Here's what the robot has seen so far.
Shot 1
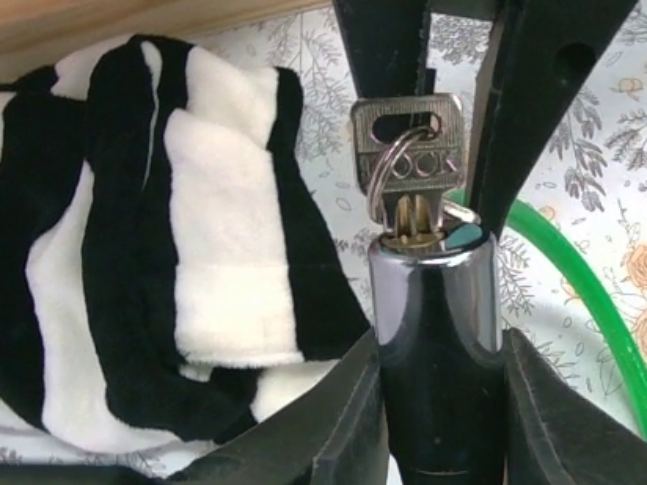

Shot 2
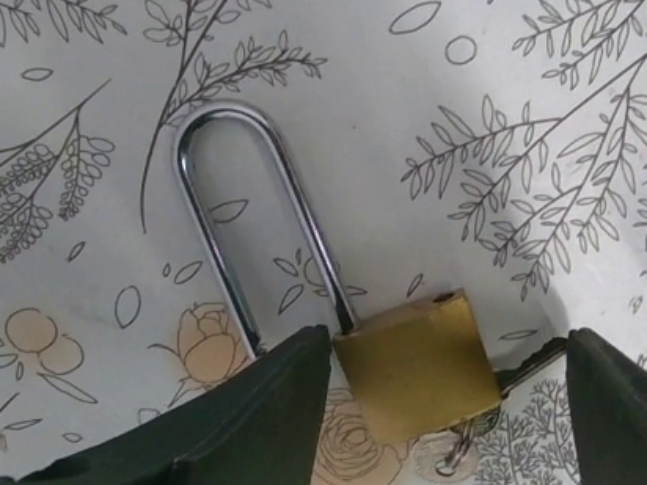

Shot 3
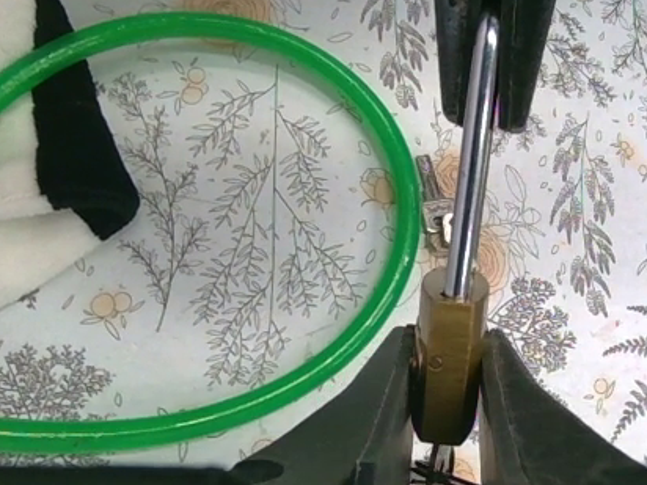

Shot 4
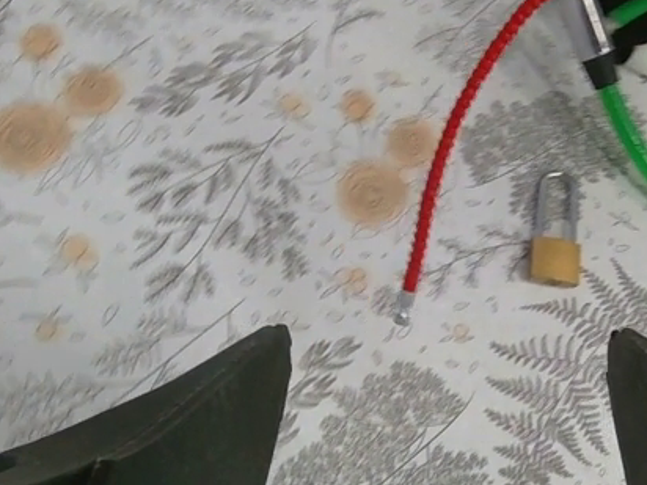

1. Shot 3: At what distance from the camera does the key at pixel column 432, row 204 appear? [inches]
The camera is 12.9 in from the key at pixel column 432, row 204.
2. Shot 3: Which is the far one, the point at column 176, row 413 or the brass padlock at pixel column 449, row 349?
It would be the point at column 176, row 413.
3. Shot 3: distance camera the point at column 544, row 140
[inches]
13.5 in, roughly.
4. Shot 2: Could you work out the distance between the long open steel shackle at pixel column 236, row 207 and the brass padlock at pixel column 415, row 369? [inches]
2.0 in
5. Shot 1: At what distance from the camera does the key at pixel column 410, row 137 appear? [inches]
Roughly 4.2 in.
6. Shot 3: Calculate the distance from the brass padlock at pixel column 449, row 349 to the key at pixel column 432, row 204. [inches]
Roughly 8.7 in in a straight line.
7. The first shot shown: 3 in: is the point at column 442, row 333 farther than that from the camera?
yep
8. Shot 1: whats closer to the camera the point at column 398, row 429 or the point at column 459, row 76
The point at column 398, row 429 is closer to the camera.
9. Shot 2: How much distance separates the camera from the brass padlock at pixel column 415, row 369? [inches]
It's 5.5 in away.
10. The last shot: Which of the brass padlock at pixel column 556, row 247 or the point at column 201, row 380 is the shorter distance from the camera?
Should be the point at column 201, row 380.
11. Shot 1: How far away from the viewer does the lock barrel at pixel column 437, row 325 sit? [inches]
4.1 in, roughly.
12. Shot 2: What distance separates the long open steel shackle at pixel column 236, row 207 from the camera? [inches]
Around 5.9 in.
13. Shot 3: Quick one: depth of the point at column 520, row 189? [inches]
The camera is 13.2 in from the point at column 520, row 189.
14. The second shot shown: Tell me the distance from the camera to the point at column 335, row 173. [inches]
Looks like 5.7 in.
